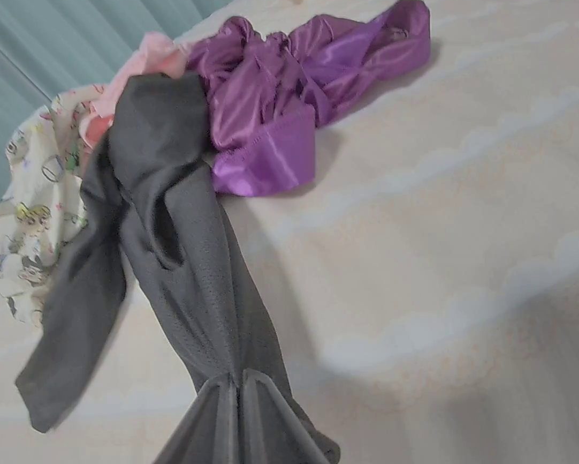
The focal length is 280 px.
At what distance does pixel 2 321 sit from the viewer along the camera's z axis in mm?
242

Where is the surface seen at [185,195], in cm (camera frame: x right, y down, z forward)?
(-6.2, -2.2, 15.9)

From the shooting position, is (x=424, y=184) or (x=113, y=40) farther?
(x=113, y=40)

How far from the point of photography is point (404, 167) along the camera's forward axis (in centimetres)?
15.2

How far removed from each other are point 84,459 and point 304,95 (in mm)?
275

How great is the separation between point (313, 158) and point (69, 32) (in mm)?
1685

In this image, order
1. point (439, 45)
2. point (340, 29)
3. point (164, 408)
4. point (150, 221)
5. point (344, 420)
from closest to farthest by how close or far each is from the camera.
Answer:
point (344, 420)
point (164, 408)
point (150, 221)
point (439, 45)
point (340, 29)

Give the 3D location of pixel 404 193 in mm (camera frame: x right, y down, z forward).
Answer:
(60, -19, 143)

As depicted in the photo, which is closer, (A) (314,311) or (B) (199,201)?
(A) (314,311)

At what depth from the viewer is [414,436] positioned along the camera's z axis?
0.273 ft

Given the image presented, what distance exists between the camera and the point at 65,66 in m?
1.061

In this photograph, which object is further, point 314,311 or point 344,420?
point 314,311

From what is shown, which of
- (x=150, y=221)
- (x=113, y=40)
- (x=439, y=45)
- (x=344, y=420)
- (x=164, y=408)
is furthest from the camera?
(x=113, y=40)

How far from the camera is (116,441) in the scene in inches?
4.51

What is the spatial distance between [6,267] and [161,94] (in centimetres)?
23.2

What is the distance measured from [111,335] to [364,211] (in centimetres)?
18.4

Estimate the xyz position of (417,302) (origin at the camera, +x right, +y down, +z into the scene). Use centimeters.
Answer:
(5.4, 2.9, 11.1)

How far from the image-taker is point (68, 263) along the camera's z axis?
6.27 inches

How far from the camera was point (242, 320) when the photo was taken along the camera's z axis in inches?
4.44

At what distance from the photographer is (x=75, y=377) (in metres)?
0.139

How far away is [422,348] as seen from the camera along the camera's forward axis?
100mm

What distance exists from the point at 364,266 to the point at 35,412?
24.5 cm

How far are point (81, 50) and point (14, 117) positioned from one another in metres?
0.688
